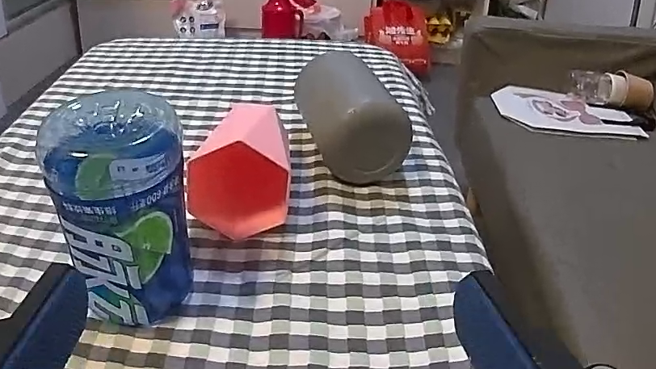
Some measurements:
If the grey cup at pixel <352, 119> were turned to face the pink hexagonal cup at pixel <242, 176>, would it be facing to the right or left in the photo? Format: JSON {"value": "left"}
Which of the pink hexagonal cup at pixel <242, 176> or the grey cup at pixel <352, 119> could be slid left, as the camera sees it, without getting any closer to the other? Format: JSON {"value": "the pink hexagonal cup"}
